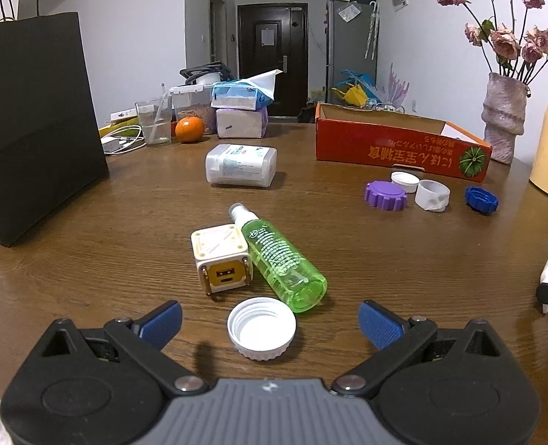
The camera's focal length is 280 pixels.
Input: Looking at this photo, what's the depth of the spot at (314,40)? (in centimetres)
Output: 387.5
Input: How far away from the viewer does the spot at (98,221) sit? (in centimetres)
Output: 29.2
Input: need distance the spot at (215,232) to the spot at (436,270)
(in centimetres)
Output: 19.3
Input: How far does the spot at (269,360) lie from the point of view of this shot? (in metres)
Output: 0.151
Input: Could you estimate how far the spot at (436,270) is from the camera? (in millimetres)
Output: 215
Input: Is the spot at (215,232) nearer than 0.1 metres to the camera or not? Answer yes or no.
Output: No.
